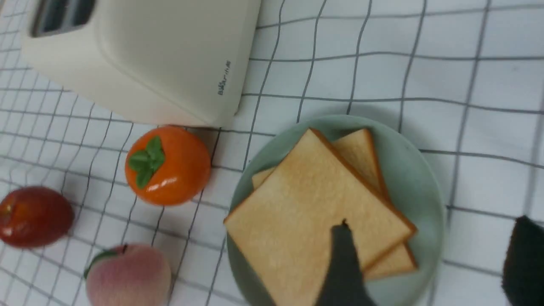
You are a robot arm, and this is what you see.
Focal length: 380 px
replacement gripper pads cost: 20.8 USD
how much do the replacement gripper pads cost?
20.8 USD
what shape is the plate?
Round
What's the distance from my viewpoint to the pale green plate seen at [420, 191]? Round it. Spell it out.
Twenty-nine centimetres
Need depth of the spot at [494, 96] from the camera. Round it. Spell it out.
Twenty-eight centimetres
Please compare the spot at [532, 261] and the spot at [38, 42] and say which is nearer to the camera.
The spot at [532, 261]
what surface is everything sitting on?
It's all on a white cloth with a dark grid pattern.
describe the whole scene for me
A pale green plate holding slices of bread sits on a white cloth with a dark grid pattern. To its left are an orange-red fruit with green leaves, a dark red fruit or vegetable and a pinkish fruit, with a cream-colored appliance above them. Dark, blurry gripper tips show at the bottom and right edges.
